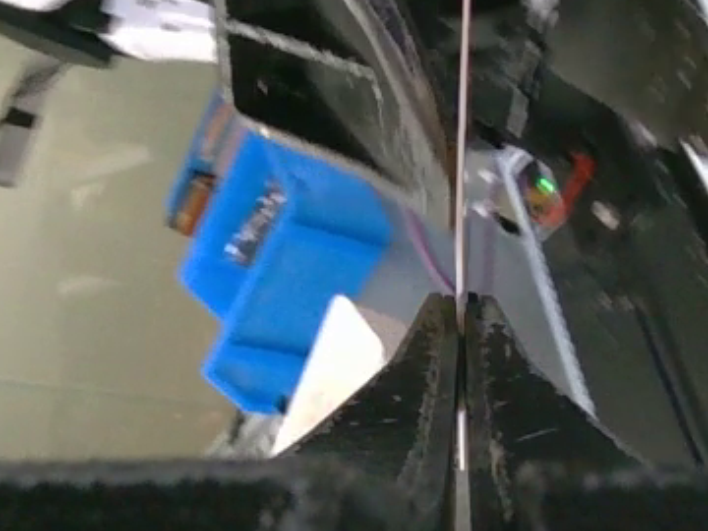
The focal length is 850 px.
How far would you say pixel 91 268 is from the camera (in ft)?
5.214

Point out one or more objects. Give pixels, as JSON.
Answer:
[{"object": "card", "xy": [463, 187]}]

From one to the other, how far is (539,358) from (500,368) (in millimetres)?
493

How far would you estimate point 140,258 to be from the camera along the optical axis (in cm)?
160.4

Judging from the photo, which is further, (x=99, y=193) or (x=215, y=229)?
(x=99, y=193)

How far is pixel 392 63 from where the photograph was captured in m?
0.159

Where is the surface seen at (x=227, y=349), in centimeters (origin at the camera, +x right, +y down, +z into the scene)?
(-11.2, 7.5, 79.9)

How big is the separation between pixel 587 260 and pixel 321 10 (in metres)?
0.409

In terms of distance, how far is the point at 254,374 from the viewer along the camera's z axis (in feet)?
2.650

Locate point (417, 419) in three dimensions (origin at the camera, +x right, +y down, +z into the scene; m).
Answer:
(0.007, 0.016, 0.089)

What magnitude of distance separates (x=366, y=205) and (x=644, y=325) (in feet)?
1.150

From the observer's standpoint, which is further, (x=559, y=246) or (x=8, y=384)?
(x=8, y=384)

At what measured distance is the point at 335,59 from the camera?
0.180 meters

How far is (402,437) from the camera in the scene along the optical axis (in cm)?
8.4

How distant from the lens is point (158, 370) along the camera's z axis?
1.761 metres

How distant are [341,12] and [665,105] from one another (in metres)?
0.081

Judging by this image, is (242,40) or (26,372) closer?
(242,40)

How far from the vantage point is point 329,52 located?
18.1 cm
